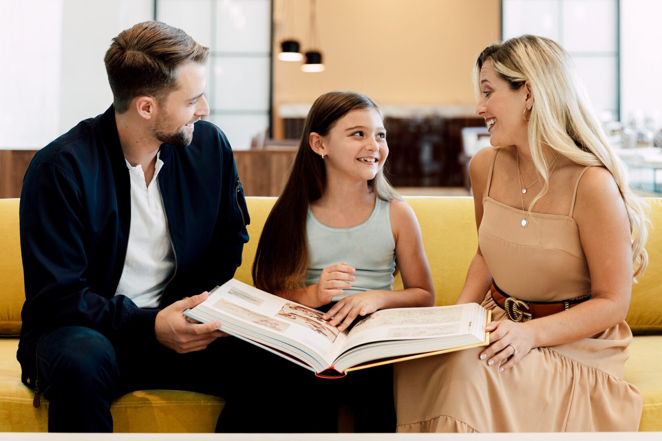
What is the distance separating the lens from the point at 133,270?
4.95 ft

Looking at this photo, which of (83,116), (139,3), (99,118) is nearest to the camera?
(99,118)

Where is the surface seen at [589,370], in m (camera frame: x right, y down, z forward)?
(0.56, 0.33, 1.29)

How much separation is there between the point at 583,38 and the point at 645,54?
0.85 m

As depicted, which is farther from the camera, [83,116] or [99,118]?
[83,116]

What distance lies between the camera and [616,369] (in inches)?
51.9

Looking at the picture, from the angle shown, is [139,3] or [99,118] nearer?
[99,118]

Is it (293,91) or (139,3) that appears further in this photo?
(293,91)

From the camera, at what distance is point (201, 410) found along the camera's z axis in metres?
1.39

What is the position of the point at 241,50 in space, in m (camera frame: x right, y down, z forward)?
(-1.32, -2.51, 8.82)

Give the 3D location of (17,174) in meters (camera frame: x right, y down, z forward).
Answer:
(-1.88, -0.27, 3.58)

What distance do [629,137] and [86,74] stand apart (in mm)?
4499

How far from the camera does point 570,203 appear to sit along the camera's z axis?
1.35 meters

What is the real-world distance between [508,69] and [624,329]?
2.18ft

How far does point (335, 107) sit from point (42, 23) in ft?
14.9

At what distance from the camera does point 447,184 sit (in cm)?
891

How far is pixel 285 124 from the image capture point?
8898 millimetres

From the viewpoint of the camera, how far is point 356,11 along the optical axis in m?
9.09

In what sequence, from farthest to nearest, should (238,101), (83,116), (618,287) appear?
(238,101) → (83,116) → (618,287)

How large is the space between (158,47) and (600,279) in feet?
3.77

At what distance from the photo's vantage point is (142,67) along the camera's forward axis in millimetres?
1443

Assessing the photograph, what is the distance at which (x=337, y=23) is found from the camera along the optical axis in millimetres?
9102

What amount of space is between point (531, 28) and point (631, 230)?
26.4ft
